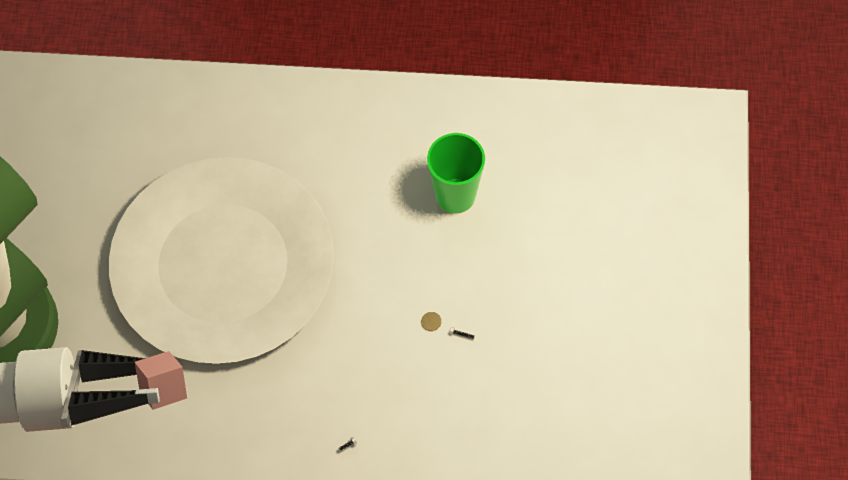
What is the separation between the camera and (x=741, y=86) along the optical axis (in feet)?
9.867

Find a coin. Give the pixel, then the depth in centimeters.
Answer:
(431,321), 200.0 centimeters

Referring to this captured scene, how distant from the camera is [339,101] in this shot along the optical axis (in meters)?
2.121

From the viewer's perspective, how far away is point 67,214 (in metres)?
2.064

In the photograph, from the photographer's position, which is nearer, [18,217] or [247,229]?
[18,217]

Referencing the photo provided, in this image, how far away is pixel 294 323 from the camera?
198.5 centimetres

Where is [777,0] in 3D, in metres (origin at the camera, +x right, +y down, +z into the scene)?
(0.619, -0.419, 3.077)

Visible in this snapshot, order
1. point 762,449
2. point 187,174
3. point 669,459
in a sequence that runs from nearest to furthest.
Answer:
point 669,459 < point 187,174 < point 762,449

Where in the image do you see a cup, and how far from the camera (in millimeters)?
[456, 166], 2048 millimeters

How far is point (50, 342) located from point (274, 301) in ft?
0.839

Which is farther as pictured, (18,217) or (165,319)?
(165,319)

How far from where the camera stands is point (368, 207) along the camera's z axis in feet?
6.766

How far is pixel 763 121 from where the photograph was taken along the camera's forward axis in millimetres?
2979

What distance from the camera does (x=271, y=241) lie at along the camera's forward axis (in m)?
2.042

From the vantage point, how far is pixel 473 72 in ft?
9.930

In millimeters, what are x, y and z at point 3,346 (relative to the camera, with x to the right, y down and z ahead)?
(-469, 119, 1959)

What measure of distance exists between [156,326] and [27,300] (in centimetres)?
15.6

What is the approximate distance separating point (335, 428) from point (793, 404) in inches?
41.99

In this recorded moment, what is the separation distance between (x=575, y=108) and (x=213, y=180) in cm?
44.1
